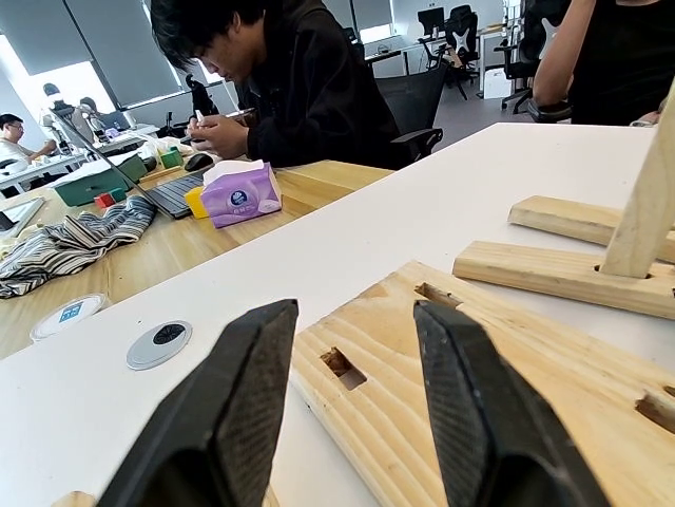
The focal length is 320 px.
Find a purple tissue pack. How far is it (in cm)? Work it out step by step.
Location: (235, 198)
Opposite edges: (204, 206), (277, 185)
Apparent size = √((277 - 204)² + (206 - 185)²) = 76 px
Actual size ≈ 12.4 cm
Distance = focal length × actual size / apparent size = 320 × 12.4 / 76 = 52.2 cm
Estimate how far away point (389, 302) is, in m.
0.238
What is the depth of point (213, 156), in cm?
92.4
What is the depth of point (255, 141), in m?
0.825
